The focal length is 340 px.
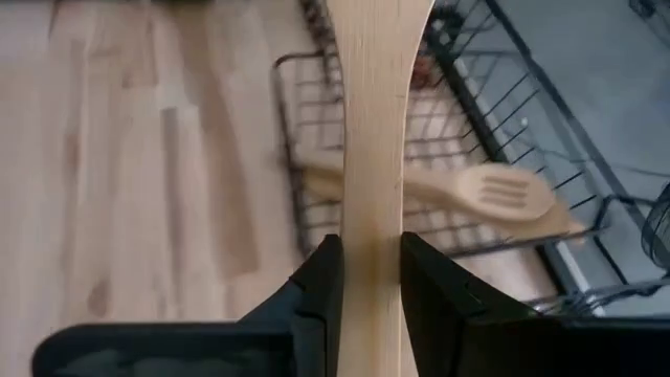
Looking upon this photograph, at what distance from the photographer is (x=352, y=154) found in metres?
0.096

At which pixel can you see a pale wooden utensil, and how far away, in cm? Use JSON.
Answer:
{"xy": [374, 136], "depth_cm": 9.6}

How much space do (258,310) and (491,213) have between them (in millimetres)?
317

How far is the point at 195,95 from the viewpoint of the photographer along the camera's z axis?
44.0cm

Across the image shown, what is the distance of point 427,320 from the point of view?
7.5cm

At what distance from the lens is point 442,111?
49.2 cm

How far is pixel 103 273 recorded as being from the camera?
327 mm

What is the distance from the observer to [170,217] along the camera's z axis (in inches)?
14.29

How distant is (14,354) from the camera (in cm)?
28.9

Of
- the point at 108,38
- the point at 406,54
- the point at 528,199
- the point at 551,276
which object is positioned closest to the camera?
the point at 406,54

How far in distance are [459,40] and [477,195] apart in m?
0.343

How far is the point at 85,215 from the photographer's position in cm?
35.0

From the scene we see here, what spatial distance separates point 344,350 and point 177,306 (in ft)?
0.940

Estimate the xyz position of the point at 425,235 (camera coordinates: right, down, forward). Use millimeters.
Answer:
(100, 55, 399)

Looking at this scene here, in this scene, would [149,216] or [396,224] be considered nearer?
[396,224]

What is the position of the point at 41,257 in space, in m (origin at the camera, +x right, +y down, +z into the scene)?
(-0.293, 0.067, 0.326)

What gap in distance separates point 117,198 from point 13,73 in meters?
0.229

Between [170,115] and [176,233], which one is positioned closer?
[176,233]
